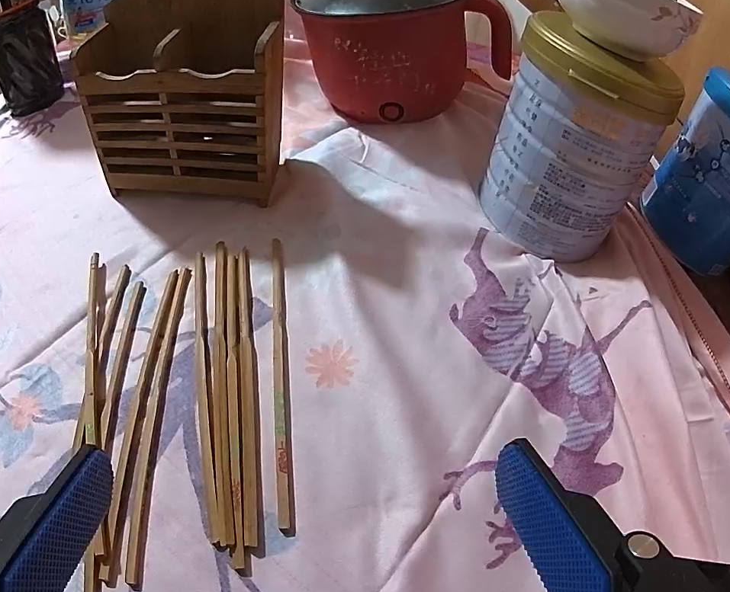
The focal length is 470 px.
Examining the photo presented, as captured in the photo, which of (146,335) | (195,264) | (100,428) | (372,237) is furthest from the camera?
(372,237)

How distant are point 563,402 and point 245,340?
21.3 centimetres

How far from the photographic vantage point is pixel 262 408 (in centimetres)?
26.4

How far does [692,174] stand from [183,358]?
45.1cm

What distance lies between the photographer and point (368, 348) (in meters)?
0.295

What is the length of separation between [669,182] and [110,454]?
50.9 centimetres

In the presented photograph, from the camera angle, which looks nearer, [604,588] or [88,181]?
[604,588]

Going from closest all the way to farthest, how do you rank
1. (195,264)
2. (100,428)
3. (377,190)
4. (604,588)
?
1. (604,588)
2. (100,428)
3. (195,264)
4. (377,190)

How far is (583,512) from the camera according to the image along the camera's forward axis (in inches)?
3.22

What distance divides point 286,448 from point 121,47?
32.1 cm

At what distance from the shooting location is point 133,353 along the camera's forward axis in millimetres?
272

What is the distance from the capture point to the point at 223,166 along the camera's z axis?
1.086ft

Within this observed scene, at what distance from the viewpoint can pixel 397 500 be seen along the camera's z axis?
240 millimetres

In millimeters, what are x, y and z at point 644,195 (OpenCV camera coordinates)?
(297, -106, 423)

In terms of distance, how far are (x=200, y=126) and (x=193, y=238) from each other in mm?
86

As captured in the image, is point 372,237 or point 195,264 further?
point 372,237

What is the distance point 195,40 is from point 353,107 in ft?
0.578

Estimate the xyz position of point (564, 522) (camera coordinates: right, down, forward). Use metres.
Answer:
(0.042, 0.045, 0.081)

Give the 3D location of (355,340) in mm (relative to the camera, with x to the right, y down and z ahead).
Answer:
(-6, 28, 297)

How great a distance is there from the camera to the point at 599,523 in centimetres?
7.8

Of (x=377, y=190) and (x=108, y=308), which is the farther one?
(x=377, y=190)

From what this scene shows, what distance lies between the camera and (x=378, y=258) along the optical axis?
13.60 inches

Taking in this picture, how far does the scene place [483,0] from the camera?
0.373 metres
